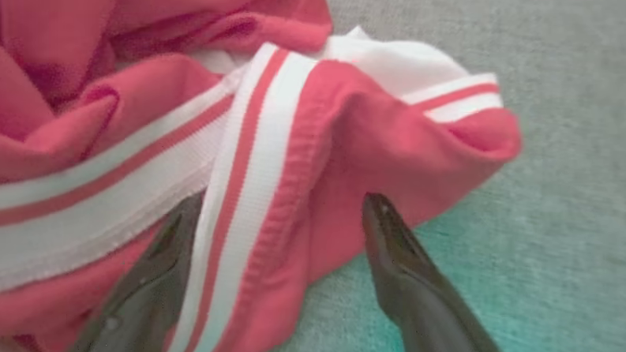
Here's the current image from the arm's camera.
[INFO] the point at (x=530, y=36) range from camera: 13.5 centimetres.
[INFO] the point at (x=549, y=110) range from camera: 12.2 centimetres.
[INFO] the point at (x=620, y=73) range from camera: 12.7 centimetres.
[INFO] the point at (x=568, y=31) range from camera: 13.5 centimetres.
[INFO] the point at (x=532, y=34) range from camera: 13.5 centimetres.
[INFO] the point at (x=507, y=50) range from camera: 13.3 centimetres.
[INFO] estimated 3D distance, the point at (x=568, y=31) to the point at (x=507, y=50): 2.2 centimetres.
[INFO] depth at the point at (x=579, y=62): 12.9 centimetres.
